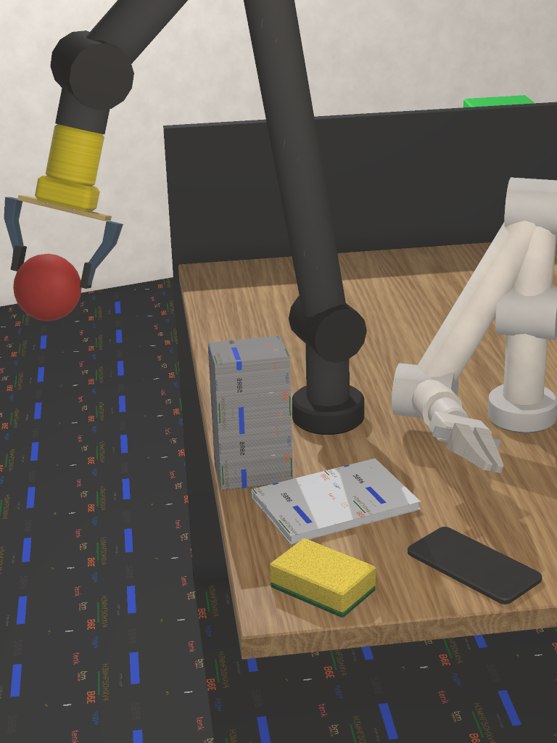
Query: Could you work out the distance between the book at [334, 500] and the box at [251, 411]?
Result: 0.5ft
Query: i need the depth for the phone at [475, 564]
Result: 4.8ft
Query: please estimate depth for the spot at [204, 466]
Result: 8.4ft
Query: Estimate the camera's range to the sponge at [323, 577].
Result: 4.7ft
